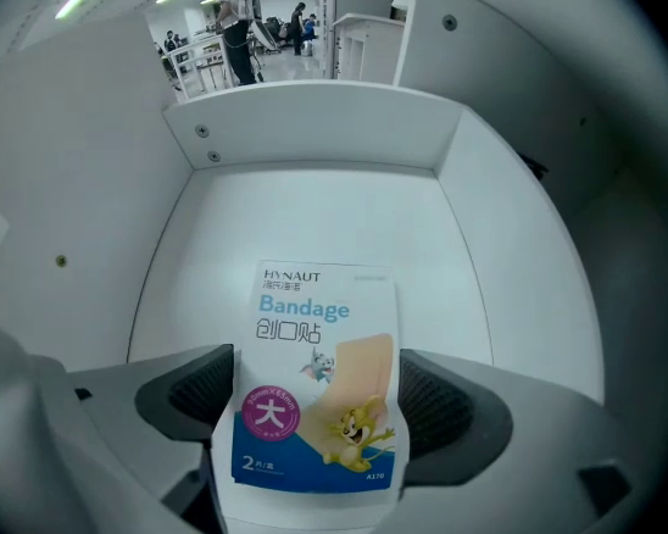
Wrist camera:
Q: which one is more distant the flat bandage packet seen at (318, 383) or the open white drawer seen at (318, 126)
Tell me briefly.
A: the open white drawer
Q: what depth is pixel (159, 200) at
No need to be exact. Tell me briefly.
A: Around 5 inches.
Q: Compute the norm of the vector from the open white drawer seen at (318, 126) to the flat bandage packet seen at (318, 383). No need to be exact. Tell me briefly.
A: Estimated: 8 inches.
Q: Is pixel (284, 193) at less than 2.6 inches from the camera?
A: Nope.
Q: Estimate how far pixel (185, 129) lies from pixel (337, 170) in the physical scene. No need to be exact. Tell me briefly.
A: Just about 6 inches.
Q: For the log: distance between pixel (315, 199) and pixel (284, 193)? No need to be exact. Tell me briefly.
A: Somewhere around 1 inch.
